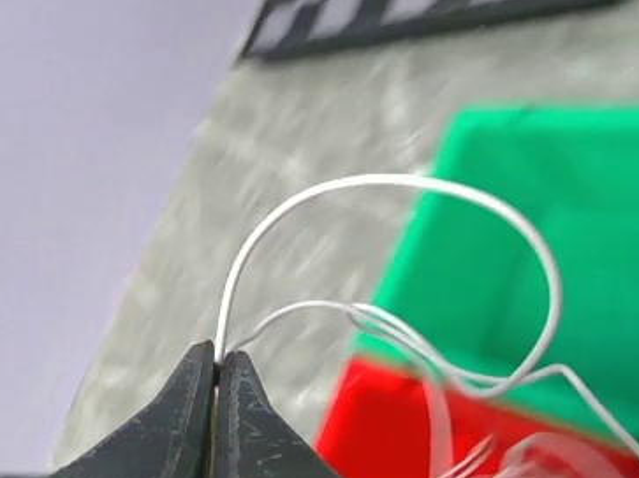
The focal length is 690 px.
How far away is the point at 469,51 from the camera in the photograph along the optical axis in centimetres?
45.1

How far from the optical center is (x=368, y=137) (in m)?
0.48

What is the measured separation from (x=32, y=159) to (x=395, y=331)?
1.229 feet

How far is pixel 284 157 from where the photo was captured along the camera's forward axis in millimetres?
530

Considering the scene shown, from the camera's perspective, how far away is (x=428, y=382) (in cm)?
27.0

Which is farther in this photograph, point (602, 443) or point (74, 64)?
point (74, 64)

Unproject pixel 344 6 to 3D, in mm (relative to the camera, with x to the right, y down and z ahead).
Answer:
(17, -173, 527)

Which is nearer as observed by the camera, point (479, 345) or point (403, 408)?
point (403, 408)

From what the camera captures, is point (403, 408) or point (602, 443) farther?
point (403, 408)

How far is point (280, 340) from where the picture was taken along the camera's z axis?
446mm

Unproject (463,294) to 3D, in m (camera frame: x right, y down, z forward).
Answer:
(0.067, 0.026, 0.330)

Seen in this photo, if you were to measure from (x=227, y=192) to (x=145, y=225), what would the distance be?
0.10 meters

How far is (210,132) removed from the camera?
61.7 cm

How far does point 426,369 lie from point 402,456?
0.06m

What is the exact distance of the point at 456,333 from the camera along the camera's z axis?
0.33 meters

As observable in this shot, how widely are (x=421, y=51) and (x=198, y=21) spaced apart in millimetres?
245

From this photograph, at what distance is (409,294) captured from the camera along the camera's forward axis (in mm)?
305
